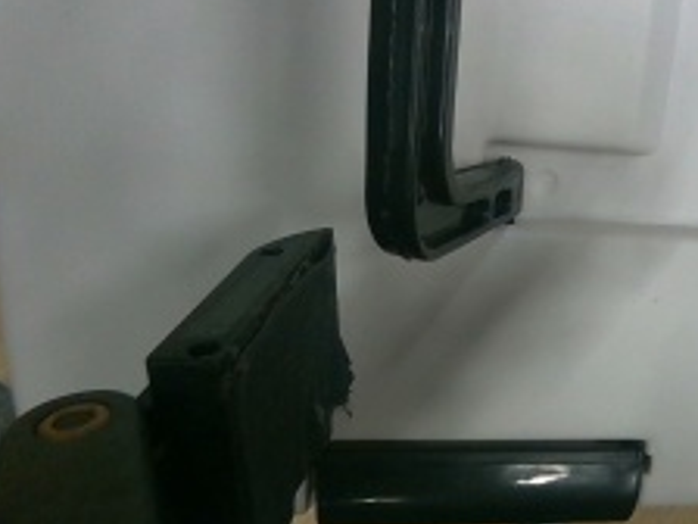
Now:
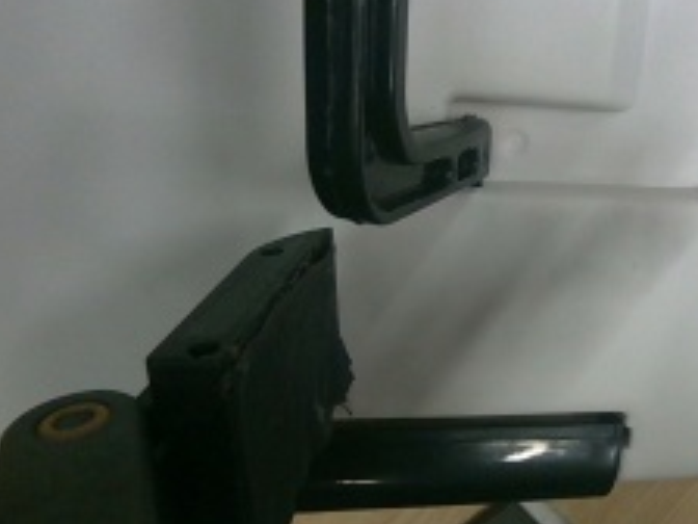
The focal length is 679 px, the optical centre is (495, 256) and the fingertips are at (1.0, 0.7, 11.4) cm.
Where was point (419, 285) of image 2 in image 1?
[453, 314]
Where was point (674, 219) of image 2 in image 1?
[697, 256]
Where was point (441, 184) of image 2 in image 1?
[479, 222]
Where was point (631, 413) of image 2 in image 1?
[651, 441]
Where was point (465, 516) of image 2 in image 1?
out of view
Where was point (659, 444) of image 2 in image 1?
[677, 471]
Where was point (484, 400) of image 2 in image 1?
[510, 426]
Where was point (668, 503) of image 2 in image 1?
out of view
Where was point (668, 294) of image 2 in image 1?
[690, 327]
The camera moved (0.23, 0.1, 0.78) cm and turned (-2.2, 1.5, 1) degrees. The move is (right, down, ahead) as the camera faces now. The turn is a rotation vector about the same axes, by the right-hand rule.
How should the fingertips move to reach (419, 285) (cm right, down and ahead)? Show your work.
Same point in image 1: (453, 314)
Lens distortion: small
Without the rotation = (453, 314) rotated by (2.2, -1.5, -1) degrees = (436, 289)
Parallax in x = 436 − 419 = 17 px
Pixels from centre = 436 − 495 = -59 px
Depth = (focal length × move right − pixels from centre × move ahead) / parallax = (679 × 0.23 − (-59) × 0.78) / 17 = (156.17 − (-46.02)) / 17 = 202.19 / 17 = 11.9 cm
Right of the camera = (x − centre x) × depth / focal length = (419 − 495) × 11.9 / 679 = -1.3 cm
Down from the camera = (y − centre y) × depth / focal length = (285 − 256) × 11.9 / 679 = 0.5 cm
Offset = (right, down, depth) − fingertips = (-1.3, 0.5, 11.9) − (1.0, 0.7, 11.4) = (-2.3, -0.2, 0.5) cm
Is that point where the fingertips would close? maybe
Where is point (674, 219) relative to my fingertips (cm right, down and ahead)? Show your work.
Same point in image 1: (697, 256)
Lens distortion: small
Without the rotation = (697, 256) rotated by (2.2, -1.5, -1) degrees = (678, 227)
Parallax in y = 227 − 219 = 8 px, too small to triangulate
Depth by eye ≈ 12.6 cm
Right of the camera = (x − centre x) × depth / focal length = (674 − 495) × 12.6 / 679 = 3.3 cm
Down from the camera = (y − centre y) × depth / focal length = (219 − 256) × 12.6 / 679 = -0.7 cm
Offset = (right, down, depth) − fingertips = (3.3, -0.7, 12.6) − (1.0, 0.7, 11.4) = (2.3, -1.4, 1.2) cm
Is that point where the fingertips would close? no
